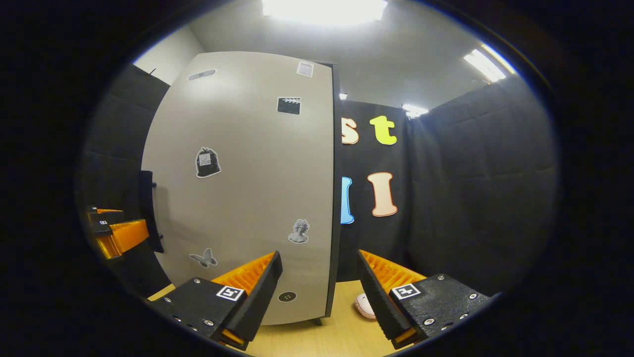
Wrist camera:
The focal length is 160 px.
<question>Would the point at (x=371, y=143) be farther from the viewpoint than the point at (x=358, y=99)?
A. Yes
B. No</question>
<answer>B</answer>
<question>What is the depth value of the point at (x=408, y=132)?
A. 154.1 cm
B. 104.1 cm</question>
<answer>B</answer>
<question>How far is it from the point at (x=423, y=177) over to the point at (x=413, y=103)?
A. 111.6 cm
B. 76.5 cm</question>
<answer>B</answer>
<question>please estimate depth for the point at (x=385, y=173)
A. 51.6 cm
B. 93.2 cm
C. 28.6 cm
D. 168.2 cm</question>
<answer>B</answer>
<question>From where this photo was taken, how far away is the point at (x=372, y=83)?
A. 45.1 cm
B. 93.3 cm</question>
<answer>B</answer>
